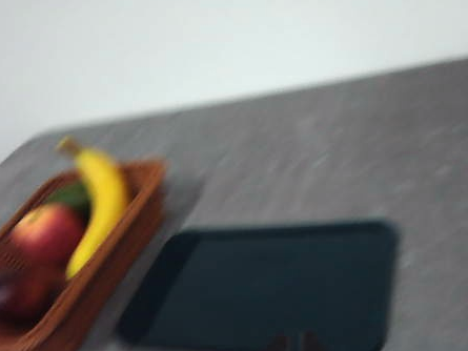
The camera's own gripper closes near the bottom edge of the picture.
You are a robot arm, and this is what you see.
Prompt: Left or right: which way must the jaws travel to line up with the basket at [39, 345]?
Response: left

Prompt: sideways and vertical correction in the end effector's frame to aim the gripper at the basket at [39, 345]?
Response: left: 8.8 inches, down: 6.7 inches

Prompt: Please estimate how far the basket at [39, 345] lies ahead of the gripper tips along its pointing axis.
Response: 9.9 inches

